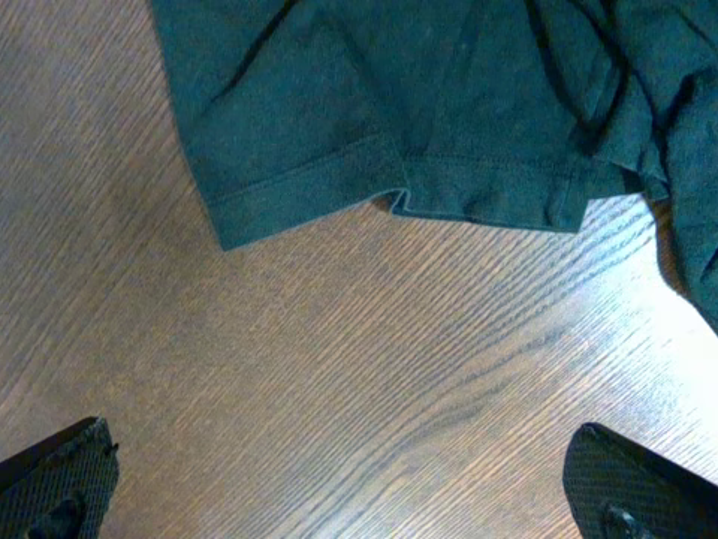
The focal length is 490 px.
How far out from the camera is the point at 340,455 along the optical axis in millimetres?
242

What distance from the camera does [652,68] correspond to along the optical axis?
0.179 m

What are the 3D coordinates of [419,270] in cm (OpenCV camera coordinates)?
(2.7, 0.0, 21.9)

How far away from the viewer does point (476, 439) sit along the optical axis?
23.5 cm

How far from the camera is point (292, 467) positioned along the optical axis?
9.70 inches

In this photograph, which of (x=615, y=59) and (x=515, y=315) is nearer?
(x=615, y=59)

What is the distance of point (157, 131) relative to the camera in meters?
0.215

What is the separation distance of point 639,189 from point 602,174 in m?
0.017

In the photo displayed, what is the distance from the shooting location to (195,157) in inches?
8.42

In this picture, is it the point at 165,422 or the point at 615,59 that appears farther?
the point at 165,422

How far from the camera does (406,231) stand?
0.216 metres

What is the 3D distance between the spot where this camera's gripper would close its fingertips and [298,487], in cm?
17.4

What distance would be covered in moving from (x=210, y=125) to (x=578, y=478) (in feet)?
0.616

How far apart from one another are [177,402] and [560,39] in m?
0.236

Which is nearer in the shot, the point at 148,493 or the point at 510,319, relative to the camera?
the point at 510,319

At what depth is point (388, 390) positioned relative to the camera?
0.233 meters

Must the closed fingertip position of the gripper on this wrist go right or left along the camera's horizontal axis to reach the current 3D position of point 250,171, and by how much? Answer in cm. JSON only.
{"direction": "left", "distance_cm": 4.4}

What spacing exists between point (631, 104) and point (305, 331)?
0.163m

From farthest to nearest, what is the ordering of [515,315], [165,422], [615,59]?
[165,422], [515,315], [615,59]

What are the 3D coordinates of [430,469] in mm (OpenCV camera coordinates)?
(35, 98, 240)

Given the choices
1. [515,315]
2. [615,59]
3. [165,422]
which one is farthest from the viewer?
[165,422]

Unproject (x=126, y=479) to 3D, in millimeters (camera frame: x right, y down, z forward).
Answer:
(-126, 114, 257)

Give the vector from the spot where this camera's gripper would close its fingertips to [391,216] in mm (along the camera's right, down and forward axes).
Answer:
(18, -58, 120)

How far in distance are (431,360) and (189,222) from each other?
0.425 feet

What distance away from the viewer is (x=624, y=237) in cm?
20.9

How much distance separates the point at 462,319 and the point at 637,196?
0.089 meters

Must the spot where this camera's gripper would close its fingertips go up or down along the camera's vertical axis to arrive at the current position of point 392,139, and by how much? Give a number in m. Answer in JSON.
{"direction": "up", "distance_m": 0.086}
